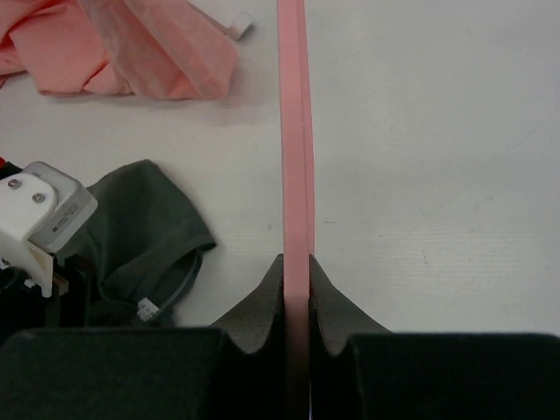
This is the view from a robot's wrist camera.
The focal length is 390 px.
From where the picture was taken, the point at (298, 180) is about 0.105 metres away.
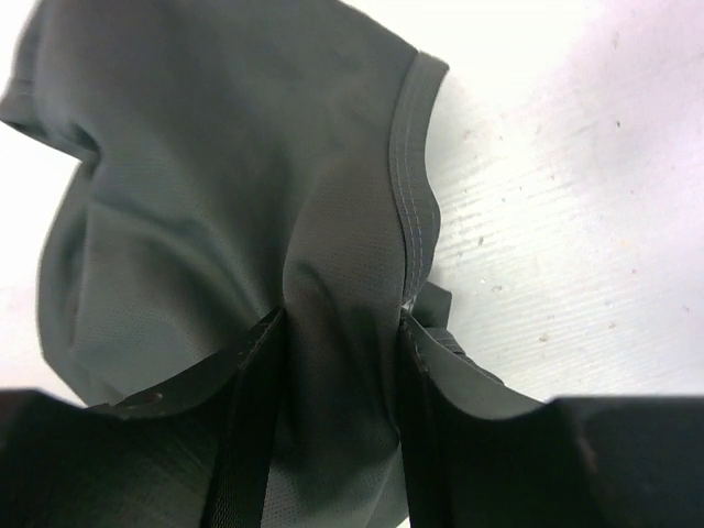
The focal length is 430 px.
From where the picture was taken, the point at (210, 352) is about 0.171 metres away.
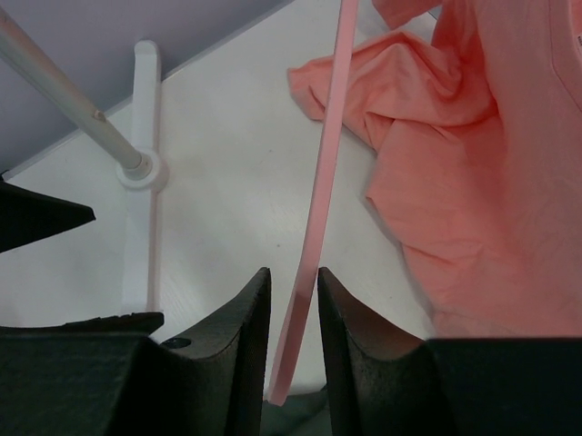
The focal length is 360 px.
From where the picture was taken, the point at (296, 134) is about 0.464 metres away.
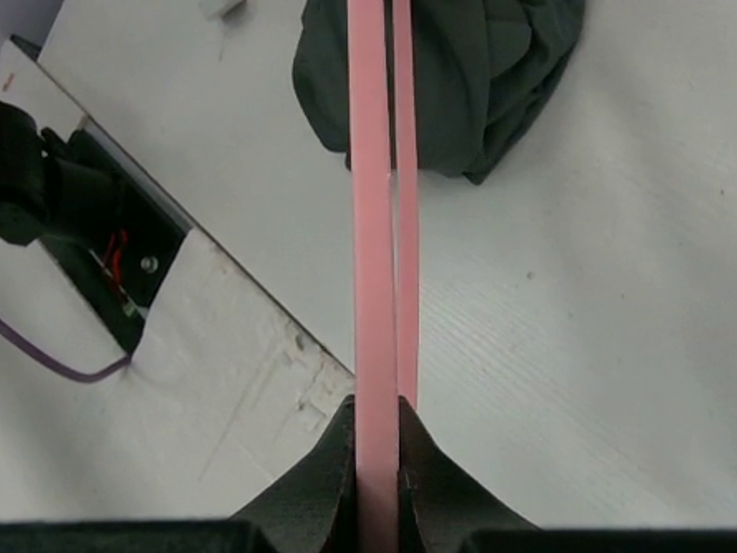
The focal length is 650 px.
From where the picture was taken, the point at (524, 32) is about 0.322 metres away.
